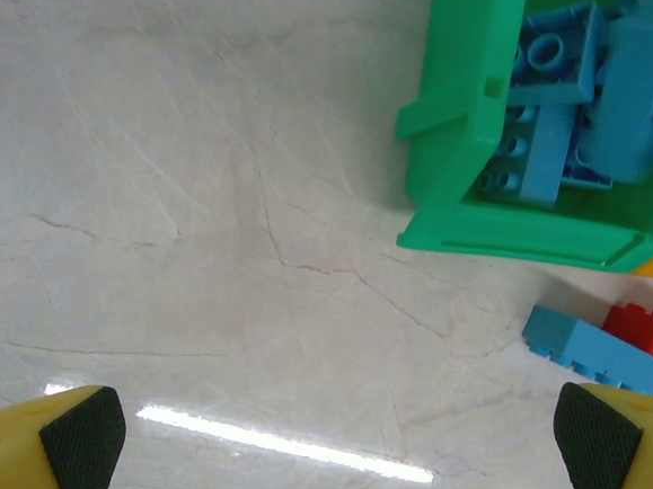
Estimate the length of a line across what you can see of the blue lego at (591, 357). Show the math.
Actual size ~ 2.4 cm
Edges: (583, 375), (604, 332)
Apparent size = sqrt((604 - 583)**2 + (375 - 332)**2) = 48 px
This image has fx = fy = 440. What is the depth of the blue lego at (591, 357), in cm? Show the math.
Distance from the camera = focal length * actual size / apparent size = 440 * 2.4 / 48 = 22.0 cm
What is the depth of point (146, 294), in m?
0.193
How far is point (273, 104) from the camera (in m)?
0.200
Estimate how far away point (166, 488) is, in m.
0.200
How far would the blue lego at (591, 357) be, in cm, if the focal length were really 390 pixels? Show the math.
Distance from the camera = focal length * actual size / apparent size = 390 * 2.4 / 48 = 19.5 cm
